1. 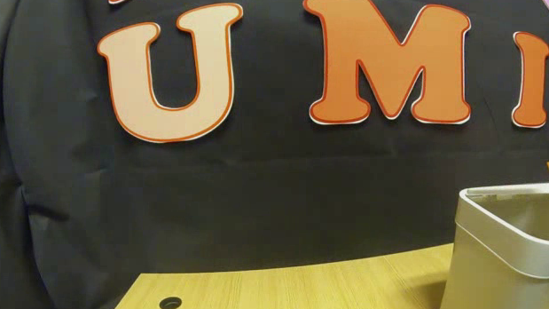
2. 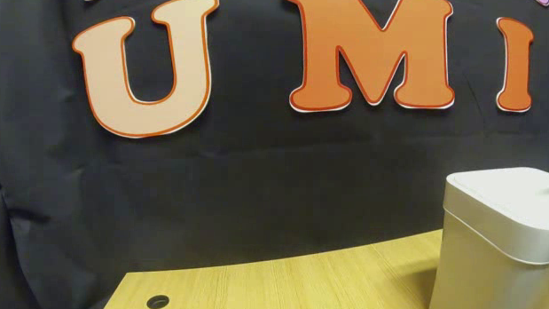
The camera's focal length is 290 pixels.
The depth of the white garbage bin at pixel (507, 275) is 19.8 cm.
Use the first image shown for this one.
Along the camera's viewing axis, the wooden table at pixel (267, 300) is 50.8 cm out.
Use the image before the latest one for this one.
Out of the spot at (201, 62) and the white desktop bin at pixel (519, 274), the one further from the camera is the spot at (201, 62).
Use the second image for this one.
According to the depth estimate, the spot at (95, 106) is 47.8 cm from the camera.
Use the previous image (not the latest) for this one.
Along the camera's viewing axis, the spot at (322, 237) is 59.8 cm out.
